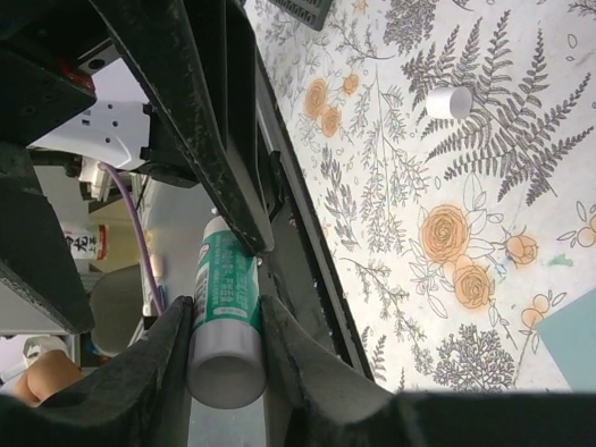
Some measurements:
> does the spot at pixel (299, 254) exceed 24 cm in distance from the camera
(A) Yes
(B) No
A
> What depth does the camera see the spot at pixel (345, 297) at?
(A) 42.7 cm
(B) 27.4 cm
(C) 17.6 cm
A
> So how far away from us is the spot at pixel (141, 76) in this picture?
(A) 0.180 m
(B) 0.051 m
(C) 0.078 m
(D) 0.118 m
D
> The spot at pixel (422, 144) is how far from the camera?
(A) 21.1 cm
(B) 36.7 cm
B
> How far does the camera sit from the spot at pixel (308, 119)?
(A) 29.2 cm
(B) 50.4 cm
B
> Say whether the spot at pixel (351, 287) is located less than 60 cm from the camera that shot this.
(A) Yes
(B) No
A
